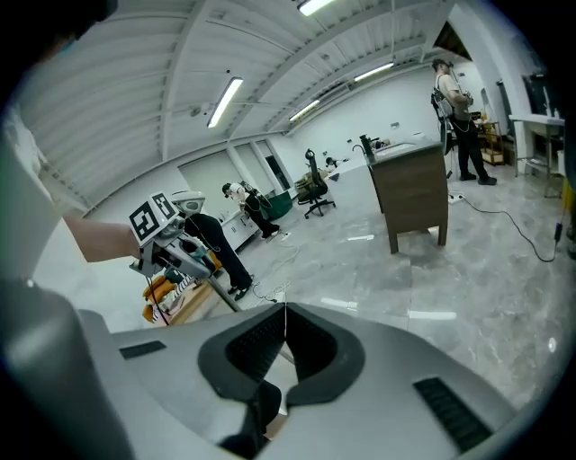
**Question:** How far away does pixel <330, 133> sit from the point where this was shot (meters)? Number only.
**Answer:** 3.949

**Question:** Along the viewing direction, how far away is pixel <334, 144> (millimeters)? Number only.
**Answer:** 4100

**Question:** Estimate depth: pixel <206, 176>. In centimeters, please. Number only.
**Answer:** 280.8

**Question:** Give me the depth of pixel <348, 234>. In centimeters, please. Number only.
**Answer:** 146.6

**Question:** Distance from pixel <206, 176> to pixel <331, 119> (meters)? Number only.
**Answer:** 4.273

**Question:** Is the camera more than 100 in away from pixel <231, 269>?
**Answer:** No

